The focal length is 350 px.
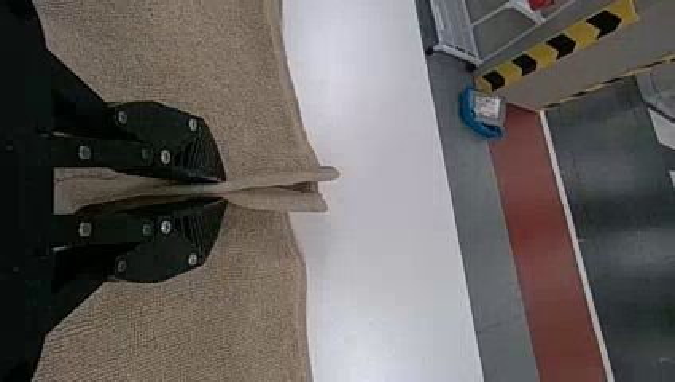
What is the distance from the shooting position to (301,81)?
0.324m

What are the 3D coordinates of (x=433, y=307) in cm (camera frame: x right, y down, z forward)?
(9.2, 12.0, 35.0)

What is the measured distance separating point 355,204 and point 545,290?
7.298ft

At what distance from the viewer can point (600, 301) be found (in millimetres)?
2535

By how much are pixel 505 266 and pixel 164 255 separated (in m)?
2.030

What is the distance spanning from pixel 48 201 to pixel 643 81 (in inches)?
272.82

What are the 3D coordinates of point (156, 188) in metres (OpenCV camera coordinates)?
(-0.096, 0.000, 0.178)

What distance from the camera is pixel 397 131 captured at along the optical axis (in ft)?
1.261

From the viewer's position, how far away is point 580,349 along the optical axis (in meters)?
2.169

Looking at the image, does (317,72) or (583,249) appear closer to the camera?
(317,72)

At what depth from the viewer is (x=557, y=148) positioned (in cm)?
272.8

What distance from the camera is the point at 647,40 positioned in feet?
5.827

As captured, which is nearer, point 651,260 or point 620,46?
point 620,46

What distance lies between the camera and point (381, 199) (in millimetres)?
345

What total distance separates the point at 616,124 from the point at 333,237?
4.876 metres

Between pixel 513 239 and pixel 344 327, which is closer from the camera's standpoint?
pixel 344 327

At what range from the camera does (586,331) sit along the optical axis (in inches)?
89.50

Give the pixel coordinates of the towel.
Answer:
[271, 188]
